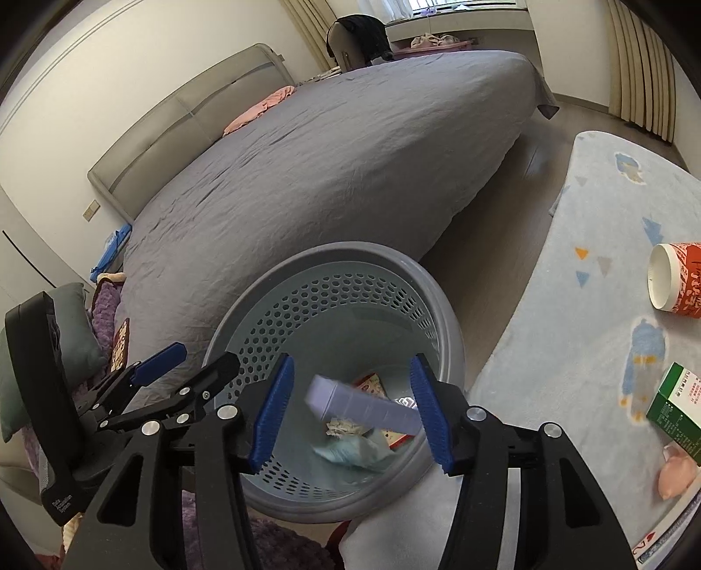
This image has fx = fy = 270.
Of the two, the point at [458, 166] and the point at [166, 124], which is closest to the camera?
point at [458, 166]

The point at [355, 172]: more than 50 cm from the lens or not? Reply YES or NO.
NO.

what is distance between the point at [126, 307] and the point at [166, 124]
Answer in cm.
189.6

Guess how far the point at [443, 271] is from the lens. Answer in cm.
79.4

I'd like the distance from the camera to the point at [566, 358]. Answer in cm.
14.4

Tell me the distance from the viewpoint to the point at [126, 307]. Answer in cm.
47.7

